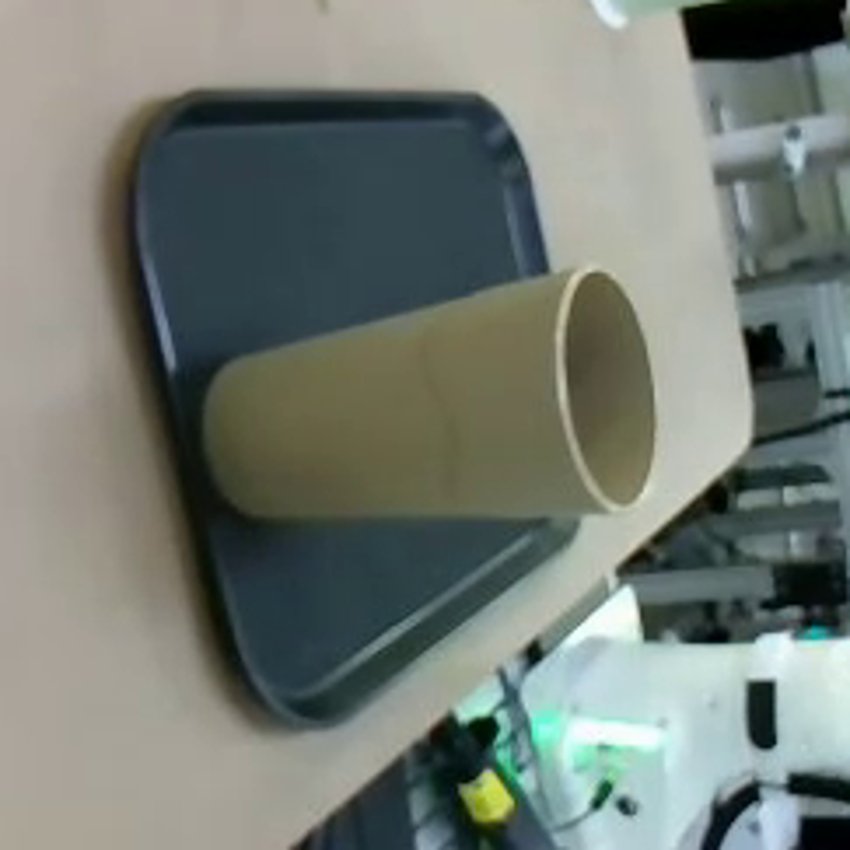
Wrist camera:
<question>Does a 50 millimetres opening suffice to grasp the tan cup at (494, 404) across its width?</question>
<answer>no</answer>
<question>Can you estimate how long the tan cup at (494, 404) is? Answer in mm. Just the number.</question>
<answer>170</answer>
